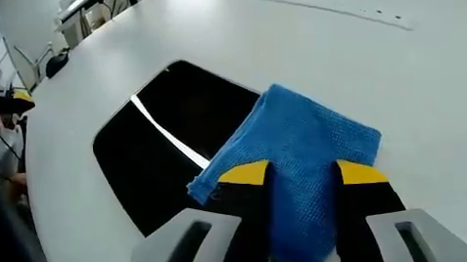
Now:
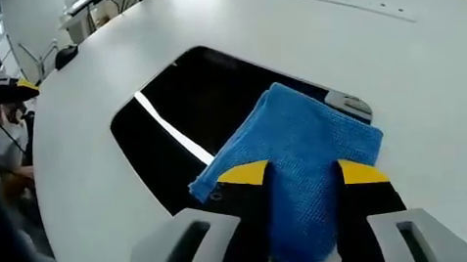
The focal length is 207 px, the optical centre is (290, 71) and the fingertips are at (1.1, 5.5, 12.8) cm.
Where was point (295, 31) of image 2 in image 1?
[285, 42]
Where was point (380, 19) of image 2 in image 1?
[375, 26]
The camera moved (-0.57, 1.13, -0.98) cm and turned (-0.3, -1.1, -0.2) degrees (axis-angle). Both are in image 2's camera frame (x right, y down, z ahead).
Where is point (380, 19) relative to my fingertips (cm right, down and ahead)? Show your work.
Same point in image 1: (375, 26)
Lens distortion: too large to triangulate
Depth by eye ≈ 30.5 cm
Right of the camera ≈ 14.6 cm
Down from the camera ≈ -8.5 cm
From the fingertips = (right, down, depth) - fingertips = (14.6, -8.5, 30.5) - (1.1, 5.5, 12.8) = (13.5, -14.0, 17.7) cm
Between the fingers? no
